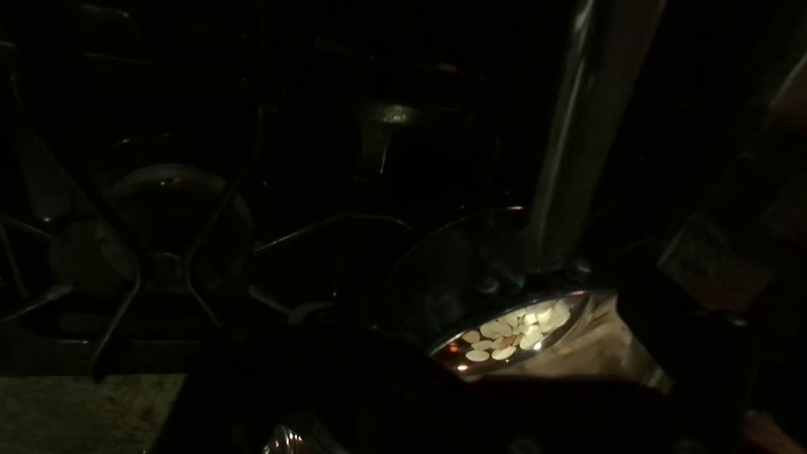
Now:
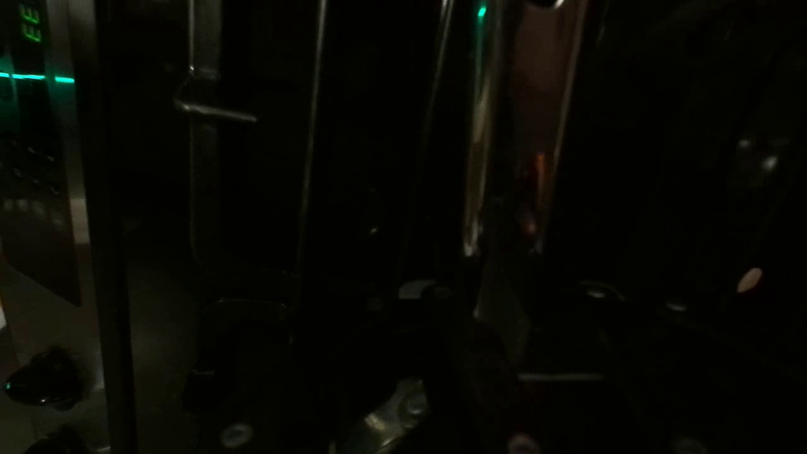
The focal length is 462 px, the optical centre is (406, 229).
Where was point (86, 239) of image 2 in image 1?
out of view
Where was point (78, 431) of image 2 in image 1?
out of view
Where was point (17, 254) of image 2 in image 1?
out of view
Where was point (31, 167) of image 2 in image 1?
out of view
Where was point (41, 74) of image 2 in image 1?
out of view
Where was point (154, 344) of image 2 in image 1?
out of view
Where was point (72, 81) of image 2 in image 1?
out of view
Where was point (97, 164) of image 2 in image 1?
out of view
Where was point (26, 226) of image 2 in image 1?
out of view
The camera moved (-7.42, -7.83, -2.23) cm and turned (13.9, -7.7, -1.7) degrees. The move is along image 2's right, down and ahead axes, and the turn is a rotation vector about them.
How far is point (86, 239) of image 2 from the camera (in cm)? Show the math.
Same point in image 1: out of view, so can't triangulate
Estimated depth: about 27.5 cm
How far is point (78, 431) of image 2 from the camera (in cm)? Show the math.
Same point in image 1: out of view, so can't triangulate
Estimated depth: about 35.5 cm
